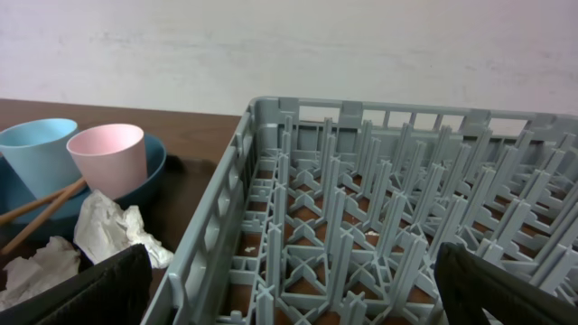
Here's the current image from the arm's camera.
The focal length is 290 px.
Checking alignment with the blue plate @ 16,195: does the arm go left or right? left
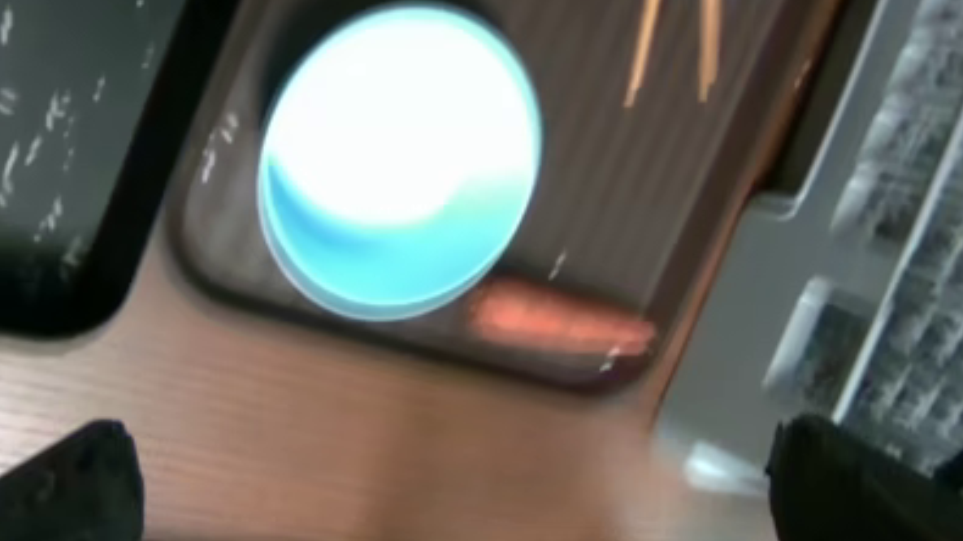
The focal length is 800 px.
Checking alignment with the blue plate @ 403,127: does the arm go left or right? left
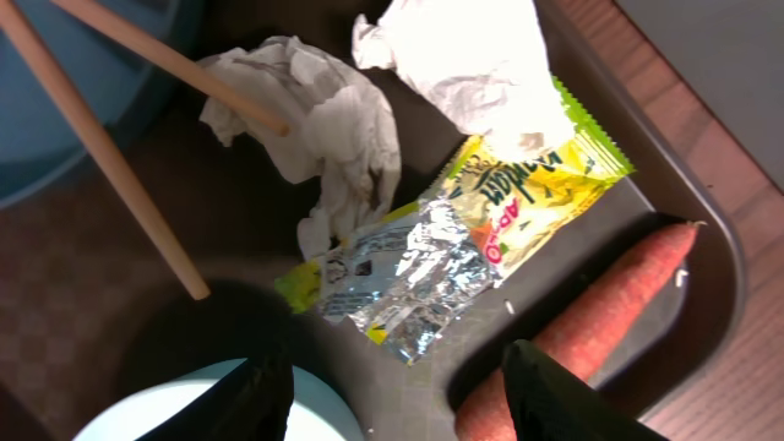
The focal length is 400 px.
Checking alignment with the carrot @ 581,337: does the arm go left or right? right
